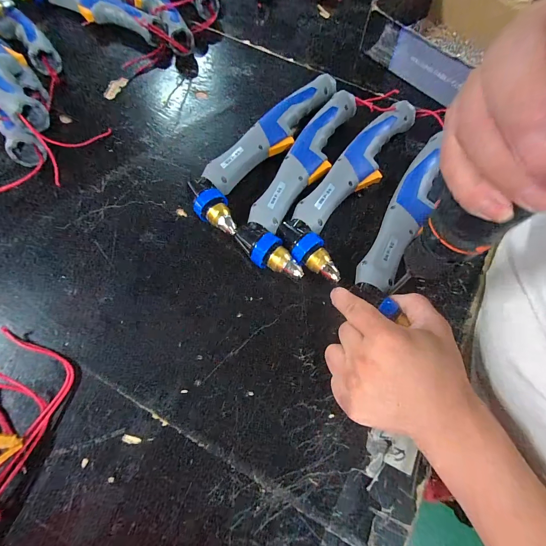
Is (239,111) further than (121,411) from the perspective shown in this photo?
Yes

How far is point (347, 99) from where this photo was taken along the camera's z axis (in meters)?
0.376

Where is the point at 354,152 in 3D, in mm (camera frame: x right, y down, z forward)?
(98, -144, 352)

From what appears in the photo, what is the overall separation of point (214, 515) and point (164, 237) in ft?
0.863

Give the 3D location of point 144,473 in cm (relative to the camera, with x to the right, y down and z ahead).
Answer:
(-10.6, 16.5, 24.2)

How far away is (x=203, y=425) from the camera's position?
256 millimetres

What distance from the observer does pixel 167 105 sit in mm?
414

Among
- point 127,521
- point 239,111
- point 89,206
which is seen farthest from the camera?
point 239,111

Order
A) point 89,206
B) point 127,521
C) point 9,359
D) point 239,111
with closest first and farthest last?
point 127,521, point 9,359, point 89,206, point 239,111

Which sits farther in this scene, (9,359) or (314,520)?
(9,359)

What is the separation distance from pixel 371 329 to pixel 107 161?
36.7 centimetres

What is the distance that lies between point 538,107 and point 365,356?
175mm

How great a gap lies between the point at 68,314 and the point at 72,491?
0.152m

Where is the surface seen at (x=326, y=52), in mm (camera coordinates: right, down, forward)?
(88, -360, 479)

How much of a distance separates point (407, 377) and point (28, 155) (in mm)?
478

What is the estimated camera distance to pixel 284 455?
0.815 ft

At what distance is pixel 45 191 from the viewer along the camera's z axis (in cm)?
35.0

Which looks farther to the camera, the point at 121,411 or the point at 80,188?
the point at 80,188

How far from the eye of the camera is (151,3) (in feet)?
1.569

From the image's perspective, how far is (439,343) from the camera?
232 mm

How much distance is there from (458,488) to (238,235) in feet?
0.913

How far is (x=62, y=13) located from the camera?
488 millimetres

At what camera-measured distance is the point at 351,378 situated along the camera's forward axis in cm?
23.1
